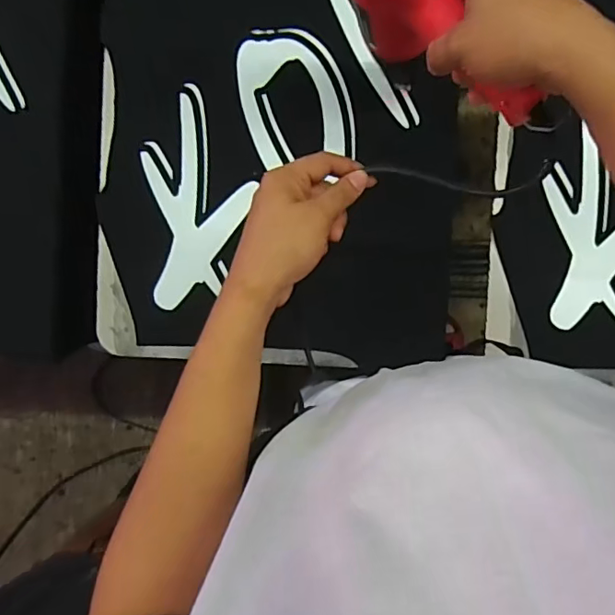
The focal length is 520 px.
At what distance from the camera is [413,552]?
0.225 m

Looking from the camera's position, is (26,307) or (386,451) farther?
(26,307)

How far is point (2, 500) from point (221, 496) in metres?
1.379

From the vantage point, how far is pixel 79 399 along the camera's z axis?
140.1 centimetres

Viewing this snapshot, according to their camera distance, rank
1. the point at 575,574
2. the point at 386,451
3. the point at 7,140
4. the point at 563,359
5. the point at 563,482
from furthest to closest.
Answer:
the point at 7,140 → the point at 563,359 → the point at 386,451 → the point at 563,482 → the point at 575,574

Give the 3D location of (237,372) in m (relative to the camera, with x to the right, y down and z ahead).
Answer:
(-0.047, 0.046, 0.366)

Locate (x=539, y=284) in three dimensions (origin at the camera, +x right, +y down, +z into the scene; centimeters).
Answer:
(26.7, -2.5, 57.9)

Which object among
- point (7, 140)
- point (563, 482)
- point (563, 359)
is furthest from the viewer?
point (7, 140)

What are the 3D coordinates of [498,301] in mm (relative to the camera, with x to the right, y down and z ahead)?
(220, -6, 581)

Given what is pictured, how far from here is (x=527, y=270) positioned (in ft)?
1.900

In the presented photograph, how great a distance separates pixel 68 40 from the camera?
0.632 metres

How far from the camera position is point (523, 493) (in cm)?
22.7

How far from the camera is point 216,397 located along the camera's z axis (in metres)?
0.357

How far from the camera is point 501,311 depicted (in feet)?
1.904

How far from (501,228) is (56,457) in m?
1.350

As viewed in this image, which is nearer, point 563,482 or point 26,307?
point 563,482

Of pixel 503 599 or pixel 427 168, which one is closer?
pixel 503 599

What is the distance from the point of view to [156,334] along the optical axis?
0.621 meters

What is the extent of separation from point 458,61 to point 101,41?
45.9 centimetres

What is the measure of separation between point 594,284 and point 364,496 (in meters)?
0.443

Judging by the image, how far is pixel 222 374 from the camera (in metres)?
0.359

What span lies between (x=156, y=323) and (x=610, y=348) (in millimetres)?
525

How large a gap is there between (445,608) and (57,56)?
685 millimetres
